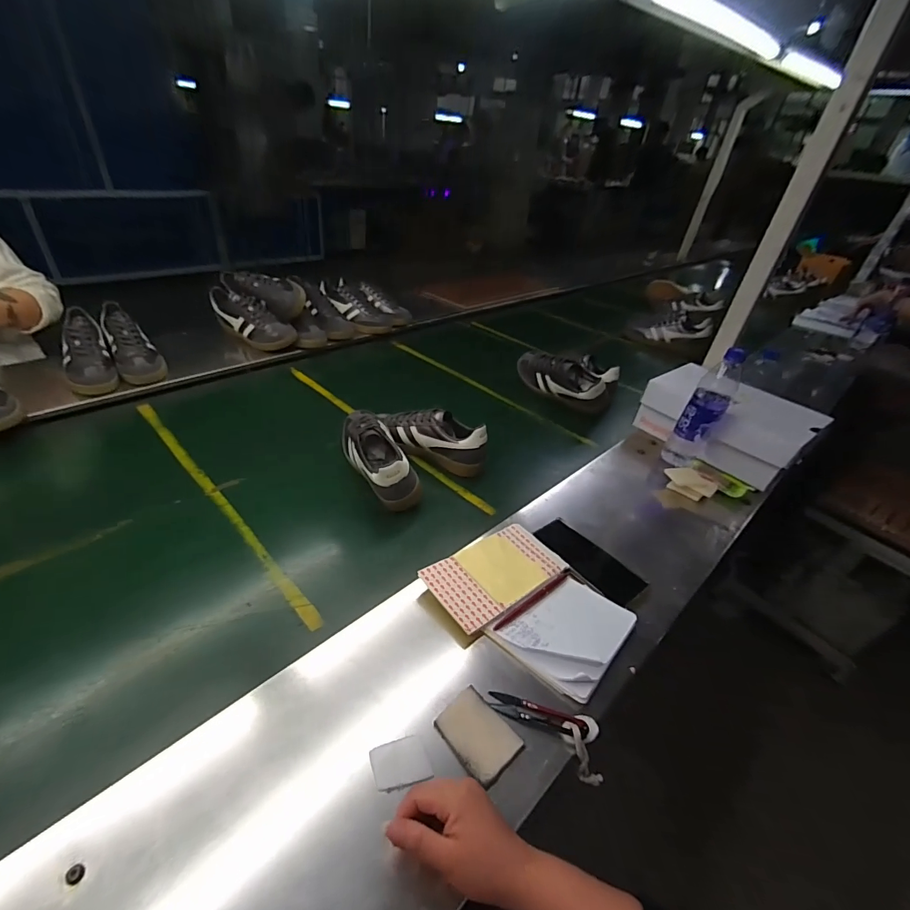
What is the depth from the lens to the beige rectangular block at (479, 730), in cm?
43.2
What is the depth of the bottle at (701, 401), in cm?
79.1
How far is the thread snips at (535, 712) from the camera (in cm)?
45.2
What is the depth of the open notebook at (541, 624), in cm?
55.2
